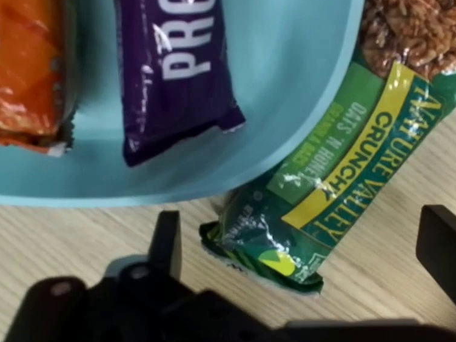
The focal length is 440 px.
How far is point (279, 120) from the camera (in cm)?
15.2
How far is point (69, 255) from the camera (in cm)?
20.0
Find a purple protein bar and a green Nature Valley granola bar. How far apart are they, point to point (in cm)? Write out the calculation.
Purple protein bar: at (179, 102), depth ≈ 13.6 cm
Green Nature Valley granola bar: at (438, 23), depth ≈ 13.6 cm
Offset across the image ≈ 8.3 cm
Depth offset = 13.6 - 13.6 = 0.0 cm
Straight-line distance = √(offset across the image² + depth offset²) = √(8.3² + 0.0²) = 8.3 cm
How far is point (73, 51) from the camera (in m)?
0.140
